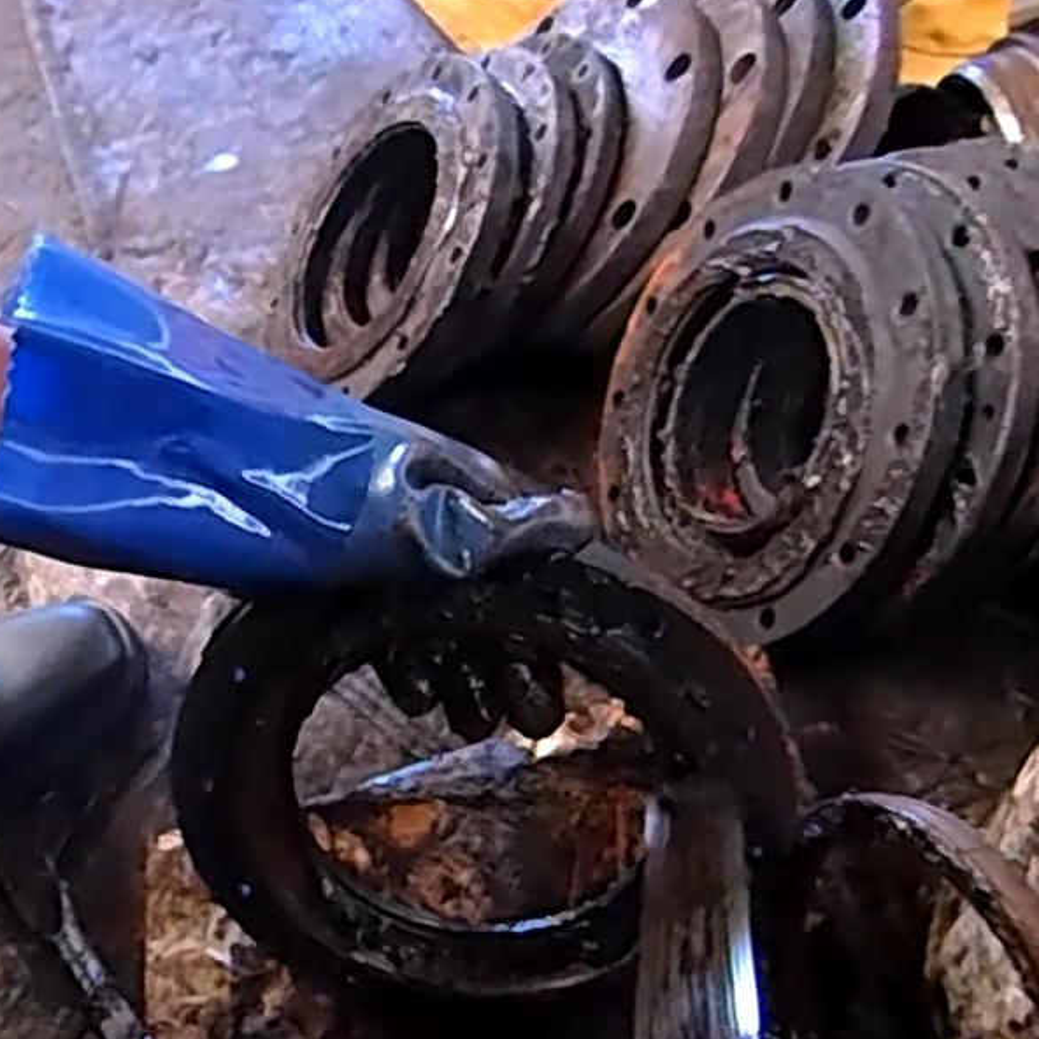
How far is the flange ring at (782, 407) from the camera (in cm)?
60.3
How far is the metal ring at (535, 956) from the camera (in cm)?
45.4
